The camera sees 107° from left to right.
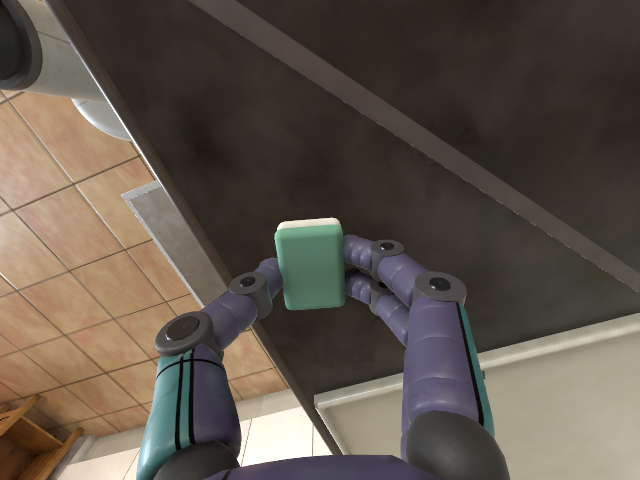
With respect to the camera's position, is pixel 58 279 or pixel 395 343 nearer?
pixel 395 343

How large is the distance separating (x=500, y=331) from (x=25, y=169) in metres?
1.67

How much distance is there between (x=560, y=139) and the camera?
0.16 meters

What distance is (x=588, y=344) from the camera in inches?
8.67

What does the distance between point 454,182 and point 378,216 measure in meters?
0.06

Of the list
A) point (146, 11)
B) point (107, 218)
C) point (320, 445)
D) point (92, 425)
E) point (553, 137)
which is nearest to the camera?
point (146, 11)

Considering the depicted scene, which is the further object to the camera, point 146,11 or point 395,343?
point 395,343

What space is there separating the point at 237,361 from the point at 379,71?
1.70 meters

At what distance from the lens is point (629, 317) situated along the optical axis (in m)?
0.22

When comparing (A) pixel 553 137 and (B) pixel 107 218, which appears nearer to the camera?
(A) pixel 553 137

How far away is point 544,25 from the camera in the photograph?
132mm

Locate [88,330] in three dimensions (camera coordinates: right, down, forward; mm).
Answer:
(-1339, 523, 1379)

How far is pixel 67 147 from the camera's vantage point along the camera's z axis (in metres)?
0.98

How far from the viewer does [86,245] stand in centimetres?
116.1

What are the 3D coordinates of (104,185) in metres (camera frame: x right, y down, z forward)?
(-0.945, -0.239, 1.046)

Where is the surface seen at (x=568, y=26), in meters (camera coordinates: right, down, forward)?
(0.138, -0.119, 0.132)

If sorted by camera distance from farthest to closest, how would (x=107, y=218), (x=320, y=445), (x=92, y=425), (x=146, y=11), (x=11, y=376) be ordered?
(x=92, y=425) > (x=11, y=376) > (x=320, y=445) > (x=107, y=218) > (x=146, y=11)

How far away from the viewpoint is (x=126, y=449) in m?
1.64

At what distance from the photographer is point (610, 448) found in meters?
0.29

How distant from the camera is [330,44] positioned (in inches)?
5.28

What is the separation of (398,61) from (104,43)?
0.17 metres

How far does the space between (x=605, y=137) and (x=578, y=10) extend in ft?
0.26

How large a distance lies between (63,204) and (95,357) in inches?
39.00
